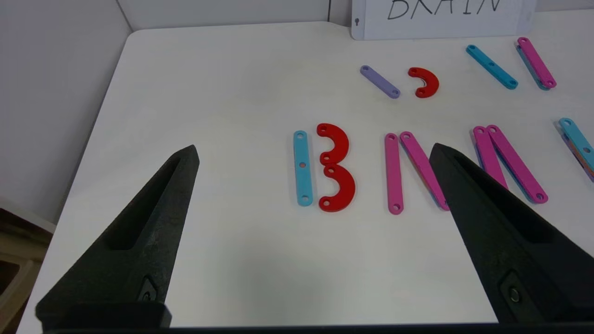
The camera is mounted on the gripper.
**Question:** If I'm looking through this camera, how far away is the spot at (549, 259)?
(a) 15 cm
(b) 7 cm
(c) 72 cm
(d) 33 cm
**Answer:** b

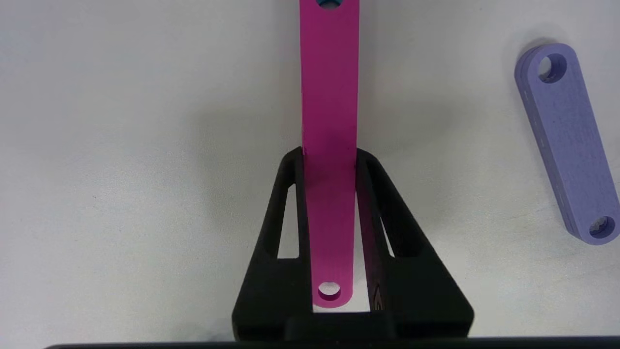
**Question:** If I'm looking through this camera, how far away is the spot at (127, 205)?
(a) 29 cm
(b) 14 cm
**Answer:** b

